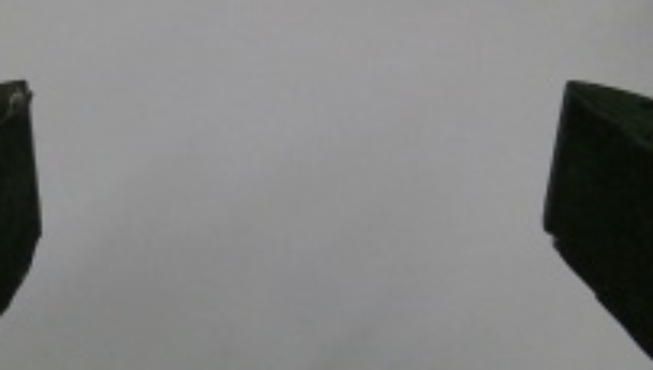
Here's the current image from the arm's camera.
**What depth would a depth sensor at the camera report for the spot at pixel (587, 313)?**
That's 20.5 cm.

**whats closer to the camera the spot at pixel (213, 117) or the spot at pixel (101, 349)**
It's the spot at pixel (101, 349).

**In the actual world, the spot at pixel (587, 313) is how far from the spot at pixel (213, 117)?**
Just about 12.3 cm.

**I'm wondering how far the spot at pixel (101, 349) is from the spot at pixel (284, 136).**
Roughly 8.6 cm.

**From this vantage point, how far off is the spot at pixel (8, 30)?**
23.2 cm, roughly.

**So how far away from us is the spot at pixel (284, 136) in this picture?**
Around 22.3 cm.

**i need the depth for the spot at pixel (40, 146)**
Roughly 20.9 cm from the viewpoint.

